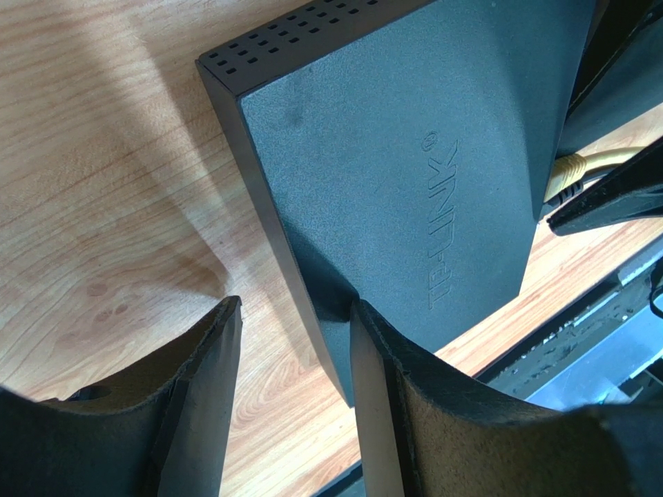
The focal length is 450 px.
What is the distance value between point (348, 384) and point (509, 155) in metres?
0.104

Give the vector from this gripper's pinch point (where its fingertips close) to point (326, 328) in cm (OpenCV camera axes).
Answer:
(1.1, 0.6, 0.1)

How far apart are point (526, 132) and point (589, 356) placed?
1.524 ft

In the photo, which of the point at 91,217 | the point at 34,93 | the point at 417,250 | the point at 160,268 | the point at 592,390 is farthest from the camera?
the point at 592,390

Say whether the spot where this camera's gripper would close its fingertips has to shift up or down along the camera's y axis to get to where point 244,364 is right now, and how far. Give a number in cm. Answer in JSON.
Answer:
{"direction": "down", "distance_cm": 2.7}

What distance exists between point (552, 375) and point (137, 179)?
48.5 centimetres

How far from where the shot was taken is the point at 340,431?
0.934 feet

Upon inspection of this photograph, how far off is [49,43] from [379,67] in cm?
6.6

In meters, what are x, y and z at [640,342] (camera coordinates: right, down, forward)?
(0.421, 0.128, 0.643)

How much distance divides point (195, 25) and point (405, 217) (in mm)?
76

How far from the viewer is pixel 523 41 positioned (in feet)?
0.381

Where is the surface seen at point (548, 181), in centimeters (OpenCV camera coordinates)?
(7.8, -2.4, 16.9)

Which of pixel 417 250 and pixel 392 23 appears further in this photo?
pixel 417 250

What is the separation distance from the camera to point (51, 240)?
4.11 inches

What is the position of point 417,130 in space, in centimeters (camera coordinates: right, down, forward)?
(2.2, -3.0, 11.6)

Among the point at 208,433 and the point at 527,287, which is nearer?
the point at 208,433

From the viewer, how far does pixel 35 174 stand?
9.3 cm

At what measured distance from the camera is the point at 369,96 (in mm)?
102

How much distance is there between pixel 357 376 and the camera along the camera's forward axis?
12.1cm

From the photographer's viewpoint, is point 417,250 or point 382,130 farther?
point 417,250

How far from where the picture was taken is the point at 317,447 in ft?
0.923

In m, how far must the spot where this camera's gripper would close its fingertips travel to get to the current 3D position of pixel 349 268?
0.026

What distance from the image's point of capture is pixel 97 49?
0.086 meters

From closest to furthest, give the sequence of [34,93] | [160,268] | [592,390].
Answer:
[34,93], [160,268], [592,390]

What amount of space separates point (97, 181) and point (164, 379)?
5.4cm

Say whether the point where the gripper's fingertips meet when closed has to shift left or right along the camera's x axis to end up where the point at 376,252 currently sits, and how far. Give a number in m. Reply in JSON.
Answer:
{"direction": "right", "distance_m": 0.026}

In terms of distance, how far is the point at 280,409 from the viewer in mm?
223
